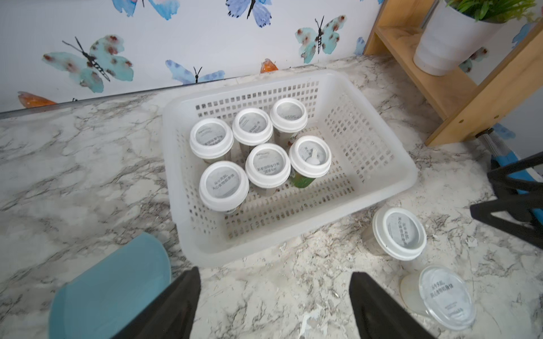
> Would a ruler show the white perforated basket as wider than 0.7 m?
No.
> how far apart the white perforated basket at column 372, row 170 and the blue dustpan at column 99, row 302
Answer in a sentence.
It's about 0.454 m.
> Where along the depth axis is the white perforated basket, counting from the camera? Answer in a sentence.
Its depth is about 0.332 m.
